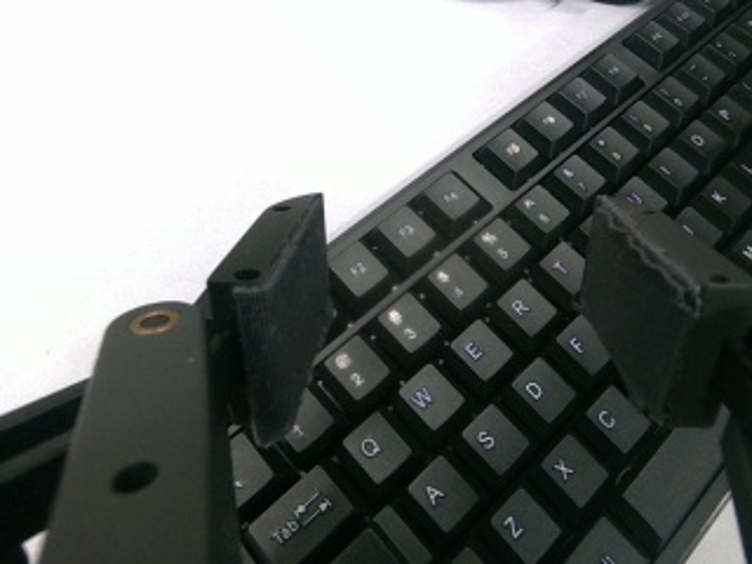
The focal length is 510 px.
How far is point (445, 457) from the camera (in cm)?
12.9
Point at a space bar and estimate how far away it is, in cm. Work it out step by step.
Location: (677, 475)
Edges: (654, 457), (698, 492)
Apparent span = sqrt((698 - 654)^2 + (492 - 457)^2) = 56 px
Real span: about 1.4 cm
Distance = focal length * real span / apparent span = 510 * 1.4 / 56 = 12.8 cm
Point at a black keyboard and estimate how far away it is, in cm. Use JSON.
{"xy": [468, 452], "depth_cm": 13.0}
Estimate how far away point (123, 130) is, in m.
0.187
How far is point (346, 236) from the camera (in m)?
0.156
